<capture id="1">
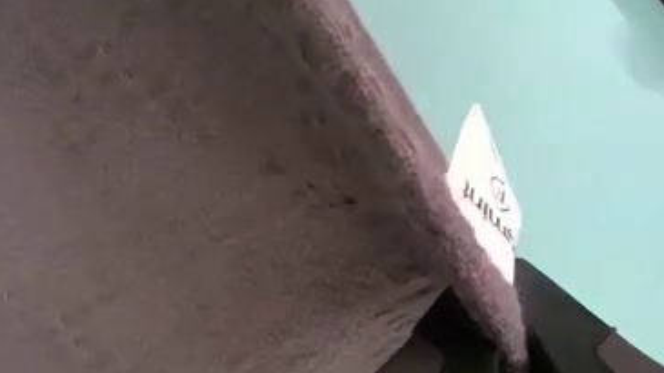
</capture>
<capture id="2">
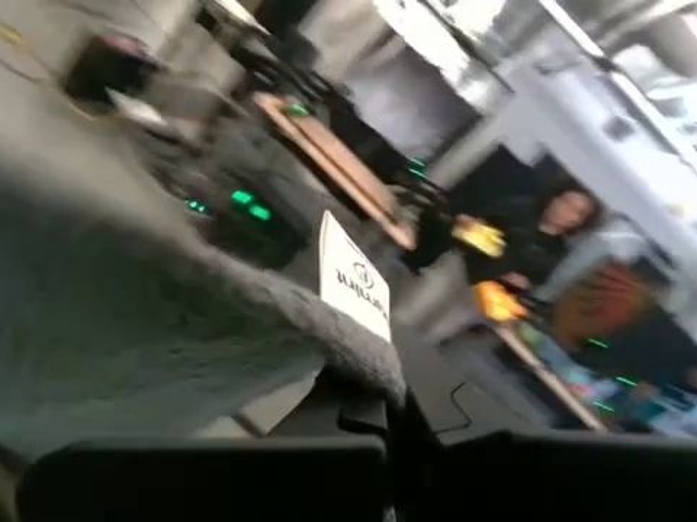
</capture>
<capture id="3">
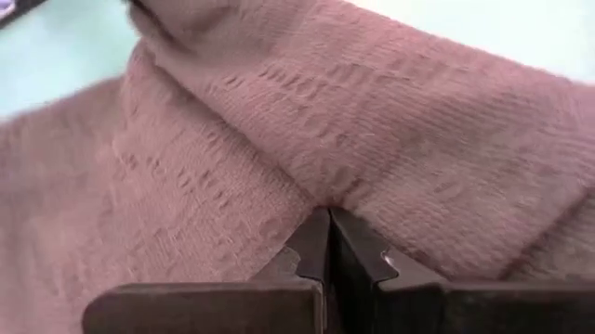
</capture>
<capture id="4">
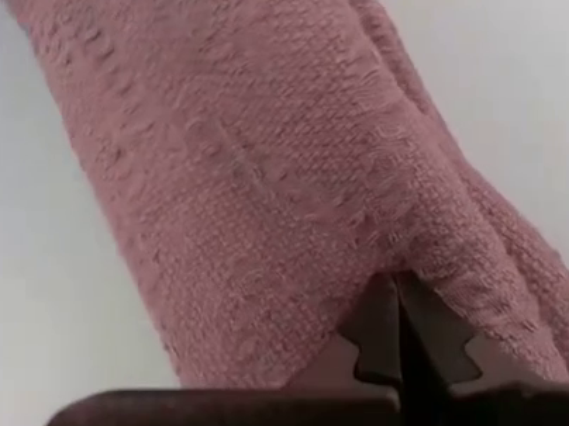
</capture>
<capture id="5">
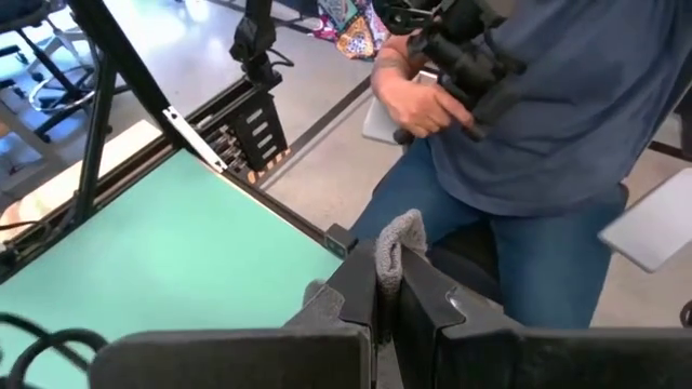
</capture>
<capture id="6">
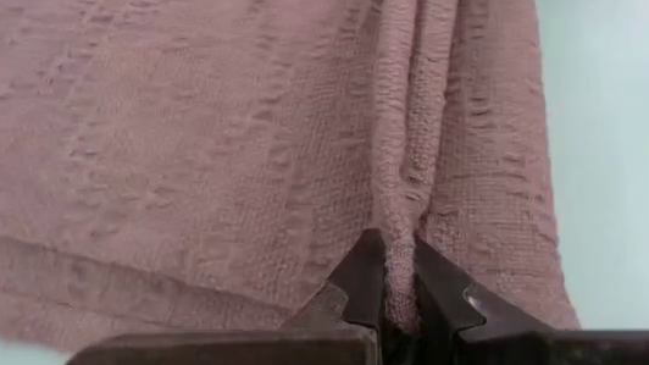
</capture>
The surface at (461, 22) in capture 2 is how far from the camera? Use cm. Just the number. 314
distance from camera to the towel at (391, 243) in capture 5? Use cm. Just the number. 9
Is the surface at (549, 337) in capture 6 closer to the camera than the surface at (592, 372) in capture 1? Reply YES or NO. YES
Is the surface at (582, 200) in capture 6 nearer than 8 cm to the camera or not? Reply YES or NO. NO
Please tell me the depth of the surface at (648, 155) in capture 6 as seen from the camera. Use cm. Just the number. 16
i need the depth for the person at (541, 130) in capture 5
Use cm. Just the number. 55
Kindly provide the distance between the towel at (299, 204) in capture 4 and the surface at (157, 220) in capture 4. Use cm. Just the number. 4
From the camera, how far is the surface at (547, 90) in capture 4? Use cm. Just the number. 11
